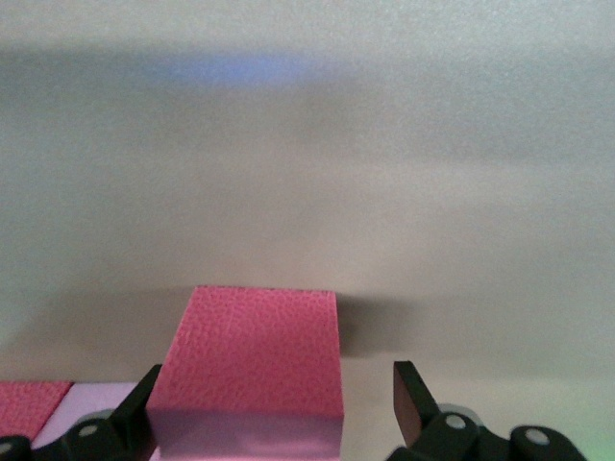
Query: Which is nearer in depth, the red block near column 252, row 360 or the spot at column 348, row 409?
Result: the red block near column 252, row 360
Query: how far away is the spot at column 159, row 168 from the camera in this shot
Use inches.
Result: 5 in
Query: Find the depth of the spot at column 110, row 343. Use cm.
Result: 18 cm
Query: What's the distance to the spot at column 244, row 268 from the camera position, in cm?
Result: 15 cm
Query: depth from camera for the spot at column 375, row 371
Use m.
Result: 0.18 m
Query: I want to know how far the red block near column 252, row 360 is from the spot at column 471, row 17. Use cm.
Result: 13 cm
